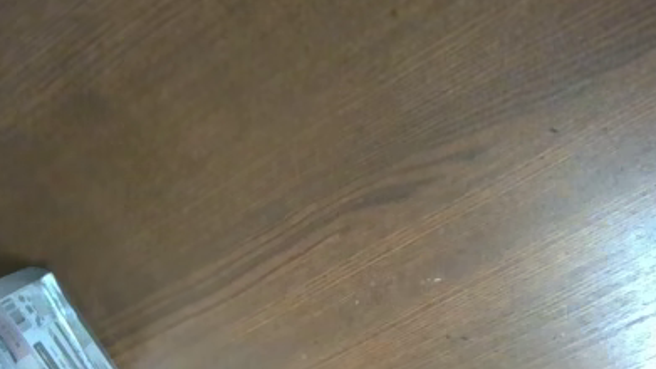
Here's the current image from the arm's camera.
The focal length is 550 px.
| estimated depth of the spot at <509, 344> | 14.2 in |
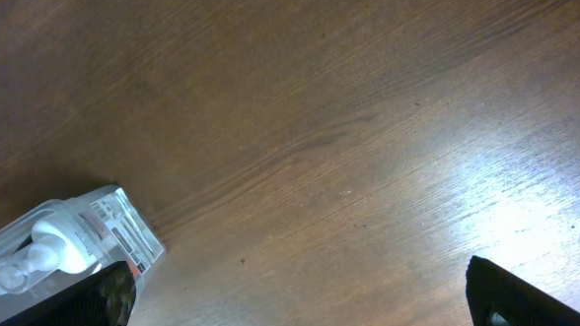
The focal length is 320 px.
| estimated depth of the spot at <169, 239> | 15.6 in |
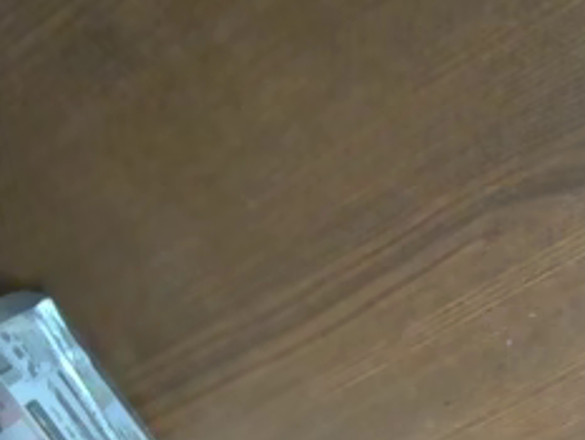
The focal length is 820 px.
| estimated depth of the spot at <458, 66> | 13.3 in |
